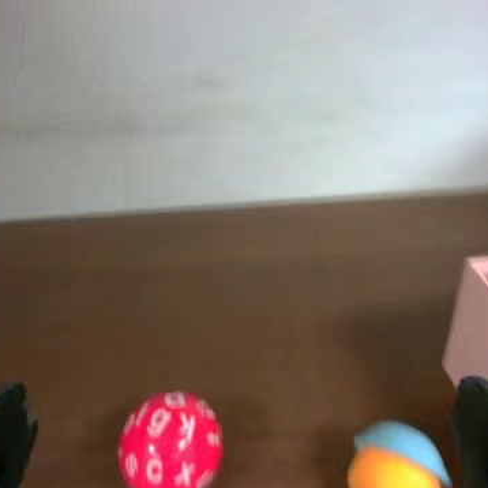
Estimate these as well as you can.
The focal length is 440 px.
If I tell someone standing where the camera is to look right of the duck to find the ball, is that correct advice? no
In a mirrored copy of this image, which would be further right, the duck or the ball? the ball
